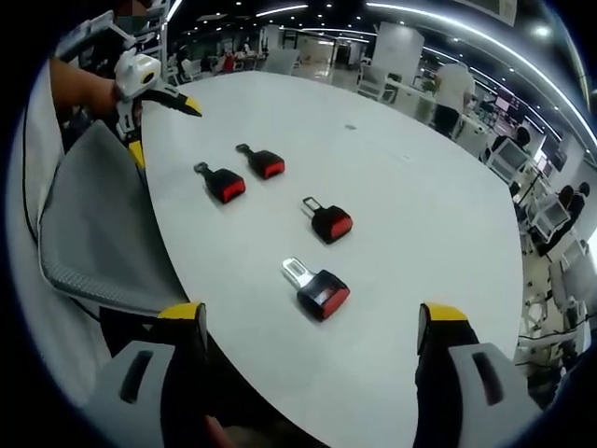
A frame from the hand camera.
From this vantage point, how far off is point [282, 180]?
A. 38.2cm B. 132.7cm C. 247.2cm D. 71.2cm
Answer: A
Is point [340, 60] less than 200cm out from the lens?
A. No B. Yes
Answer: A
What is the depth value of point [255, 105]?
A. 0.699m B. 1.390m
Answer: A
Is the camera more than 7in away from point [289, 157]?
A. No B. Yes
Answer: B
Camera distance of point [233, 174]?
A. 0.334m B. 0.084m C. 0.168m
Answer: A
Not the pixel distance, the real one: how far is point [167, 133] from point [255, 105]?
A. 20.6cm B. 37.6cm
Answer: B
